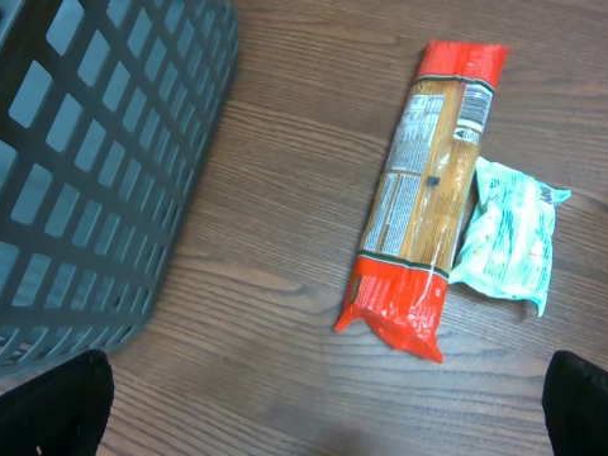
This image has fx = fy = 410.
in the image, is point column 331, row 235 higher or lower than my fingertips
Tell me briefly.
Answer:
Point column 331, row 235 is higher in the image.
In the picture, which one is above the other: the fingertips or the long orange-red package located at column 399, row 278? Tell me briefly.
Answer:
In the picture, the long orange-red package located at column 399, row 278 is above the fingertips.
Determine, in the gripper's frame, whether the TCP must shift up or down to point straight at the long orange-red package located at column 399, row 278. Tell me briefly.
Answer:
It's down.
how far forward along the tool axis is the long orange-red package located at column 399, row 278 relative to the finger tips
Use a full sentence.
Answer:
The forward distance from the fingertips along the tool axis to the long orange-red package located at column 399, row 278 is 8.2 inches.
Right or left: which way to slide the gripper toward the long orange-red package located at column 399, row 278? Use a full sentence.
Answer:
For alignment with the long orange-red package located at column 399, row 278, the direction of travel is right.
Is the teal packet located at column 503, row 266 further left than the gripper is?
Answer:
no
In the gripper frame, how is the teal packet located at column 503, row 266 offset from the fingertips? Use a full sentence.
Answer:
You'd move 5.8 inches to the right, 4.0 inches down and 8.5 inches forward.
